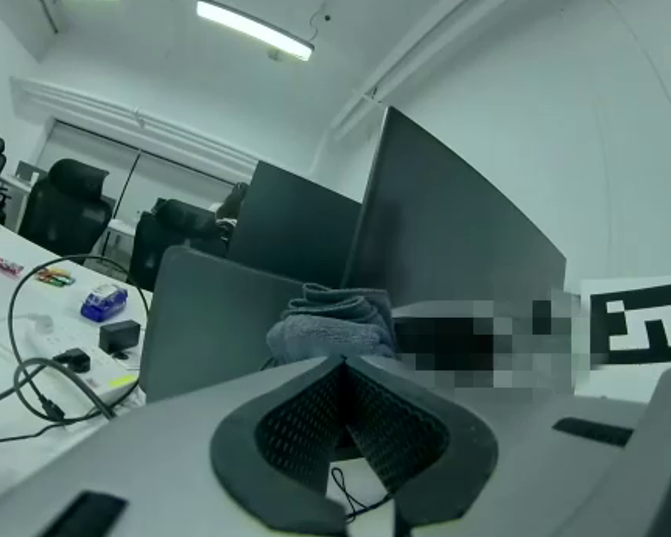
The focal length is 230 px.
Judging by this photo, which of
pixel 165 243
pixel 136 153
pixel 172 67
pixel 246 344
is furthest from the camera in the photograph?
pixel 136 153

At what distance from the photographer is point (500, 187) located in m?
0.973

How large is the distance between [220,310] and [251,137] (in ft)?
10.451

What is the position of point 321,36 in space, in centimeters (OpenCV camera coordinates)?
(-17.0, -248.9, 183.3)

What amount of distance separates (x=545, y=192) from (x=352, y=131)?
2706mm

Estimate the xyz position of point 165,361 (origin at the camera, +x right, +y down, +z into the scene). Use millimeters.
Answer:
(-219, 126, 262)

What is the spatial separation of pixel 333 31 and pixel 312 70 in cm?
58.7

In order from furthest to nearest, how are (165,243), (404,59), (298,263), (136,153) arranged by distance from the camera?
(136,153) > (404,59) > (165,243) > (298,263)

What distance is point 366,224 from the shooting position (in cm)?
20.6

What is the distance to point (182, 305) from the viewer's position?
10.45 inches

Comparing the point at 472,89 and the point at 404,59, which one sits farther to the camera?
the point at 404,59

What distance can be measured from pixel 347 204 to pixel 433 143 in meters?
0.307

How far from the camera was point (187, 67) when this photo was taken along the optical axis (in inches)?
87.84

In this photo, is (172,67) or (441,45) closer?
(441,45)

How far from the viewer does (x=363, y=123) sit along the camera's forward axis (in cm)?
268.6

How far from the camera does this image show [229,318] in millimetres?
290

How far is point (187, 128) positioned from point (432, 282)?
125.83 inches

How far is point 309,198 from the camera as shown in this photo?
49.2cm

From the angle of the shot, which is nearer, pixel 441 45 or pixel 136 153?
pixel 441 45

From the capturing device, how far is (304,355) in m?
0.137

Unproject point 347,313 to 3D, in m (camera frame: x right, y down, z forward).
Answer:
(0.008, 0.029, 0.148)

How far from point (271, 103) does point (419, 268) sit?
3535mm

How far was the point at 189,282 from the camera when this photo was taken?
0.266m
